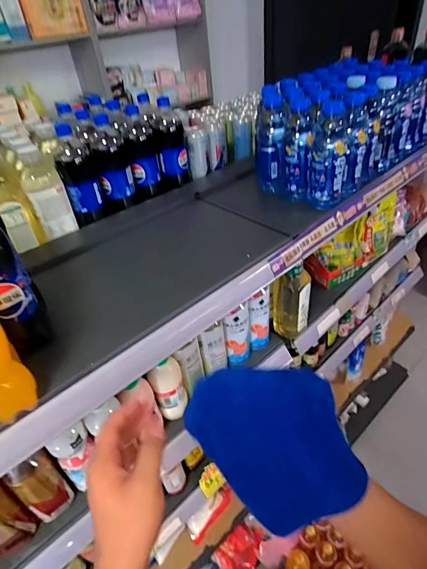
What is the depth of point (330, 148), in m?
0.694
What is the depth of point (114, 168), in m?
0.769
